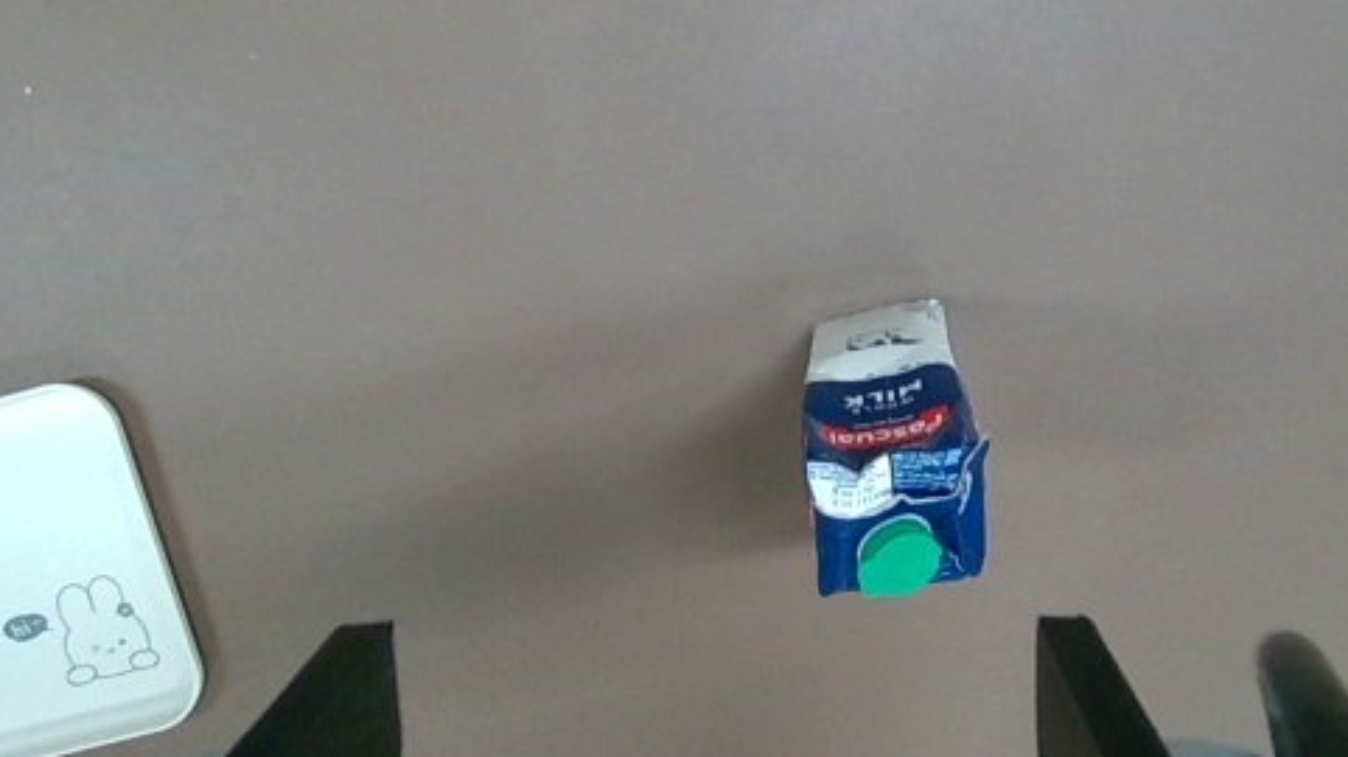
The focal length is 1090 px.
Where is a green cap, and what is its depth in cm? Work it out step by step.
Position in the image: (898, 559)
Edge pixels: (858, 556), (940, 556)
Span in the image = 940 - 858 = 82 px
Real span ≈ 3.3 cm
Distance from the camera = focal length · real span / span in the image = 1090 · 3.3 / 82 = 43.9 cm
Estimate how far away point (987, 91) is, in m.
0.605
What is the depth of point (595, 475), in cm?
63.8
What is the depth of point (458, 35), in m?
0.611
